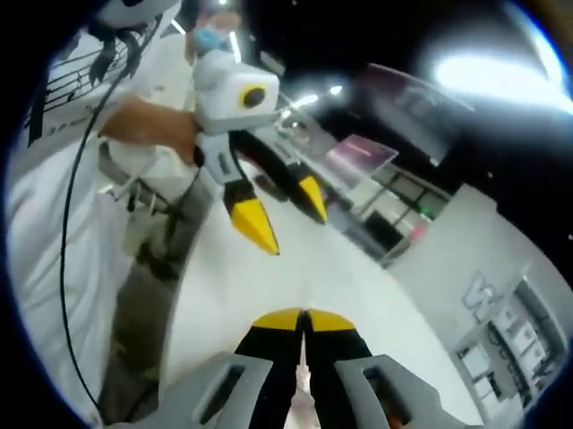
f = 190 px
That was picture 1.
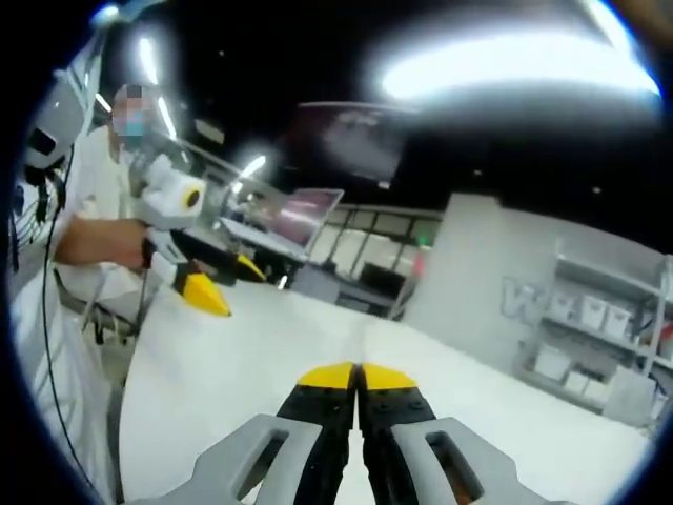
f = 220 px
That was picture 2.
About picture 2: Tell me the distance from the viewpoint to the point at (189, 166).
Around 339.7cm.
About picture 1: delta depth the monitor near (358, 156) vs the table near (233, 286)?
Around 56.0cm.
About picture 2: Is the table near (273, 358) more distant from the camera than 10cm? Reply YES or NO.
YES.
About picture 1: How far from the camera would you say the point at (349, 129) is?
Around 440.9cm.
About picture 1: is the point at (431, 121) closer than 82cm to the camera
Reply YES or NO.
YES.
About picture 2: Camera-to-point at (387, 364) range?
Around 46.4cm.
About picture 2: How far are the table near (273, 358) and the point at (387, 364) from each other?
Around 28.1cm.
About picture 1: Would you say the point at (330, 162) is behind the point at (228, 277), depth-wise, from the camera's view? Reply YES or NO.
YES.
